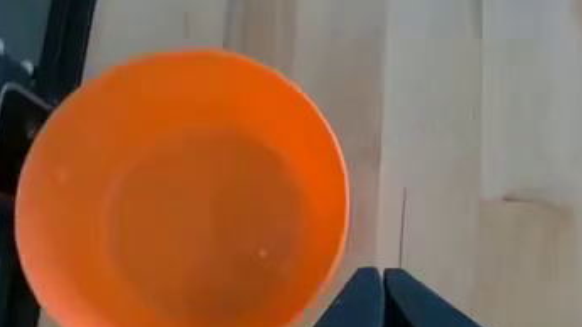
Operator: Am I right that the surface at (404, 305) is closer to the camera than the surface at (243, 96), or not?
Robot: yes
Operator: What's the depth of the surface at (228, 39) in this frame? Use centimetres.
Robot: about 26.8 cm
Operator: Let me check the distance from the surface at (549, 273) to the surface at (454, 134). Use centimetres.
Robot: about 7.5 cm
